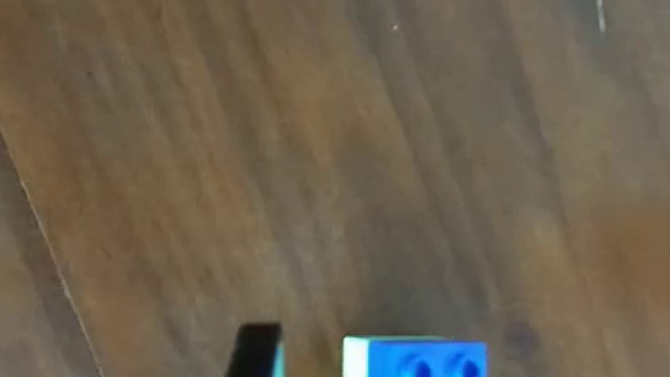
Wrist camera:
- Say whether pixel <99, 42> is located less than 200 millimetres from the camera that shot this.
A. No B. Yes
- A
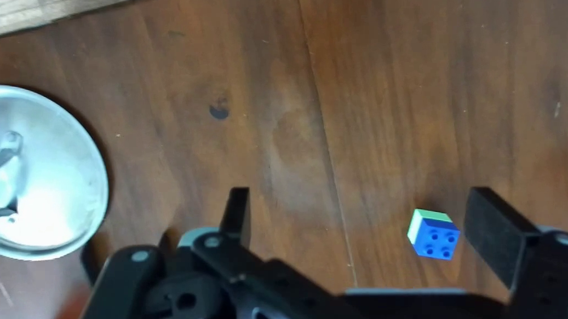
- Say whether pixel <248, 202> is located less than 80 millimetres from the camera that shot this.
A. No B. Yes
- A
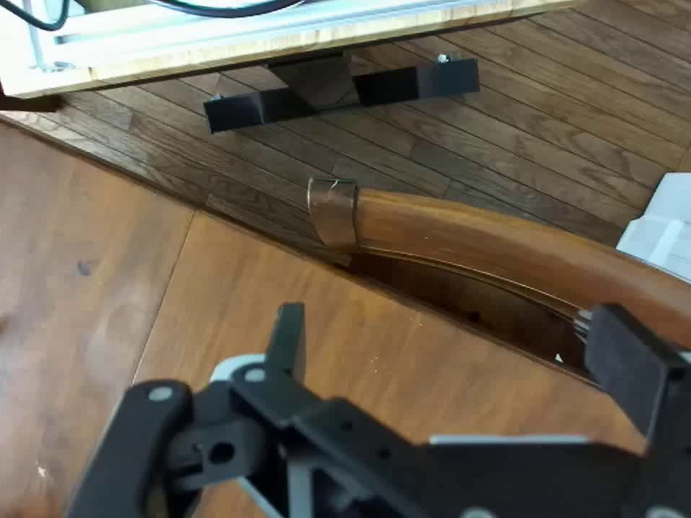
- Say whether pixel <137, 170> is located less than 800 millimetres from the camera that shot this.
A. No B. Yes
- A
